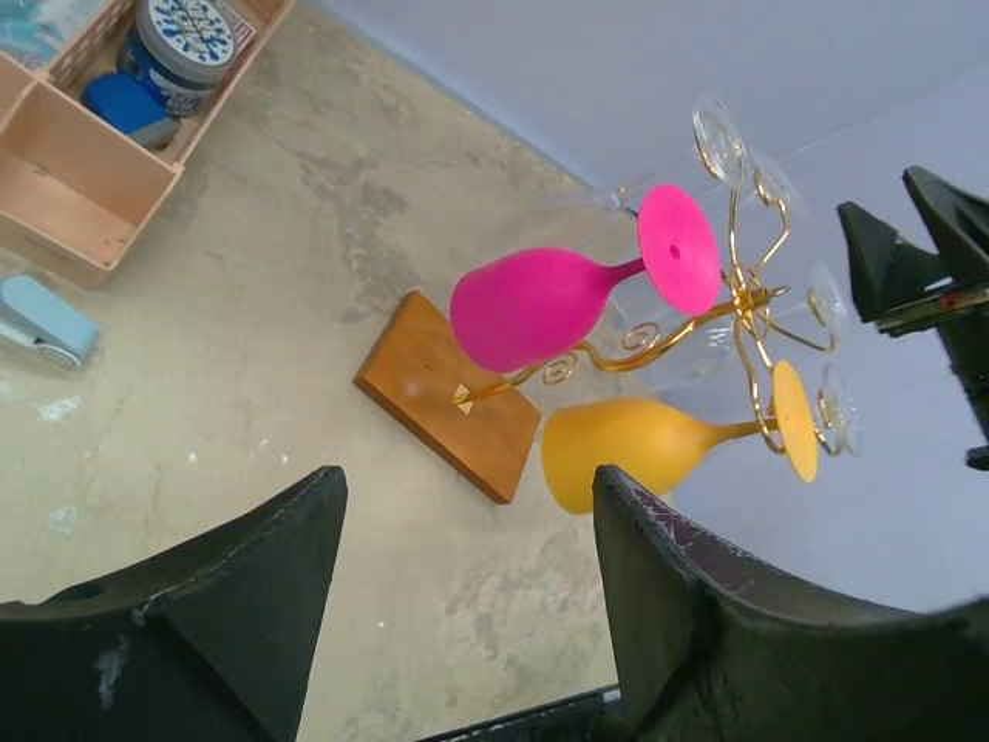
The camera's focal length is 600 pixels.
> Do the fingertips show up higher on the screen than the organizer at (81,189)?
no
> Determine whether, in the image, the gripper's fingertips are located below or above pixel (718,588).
above
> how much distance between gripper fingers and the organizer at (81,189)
41.7 centimeters
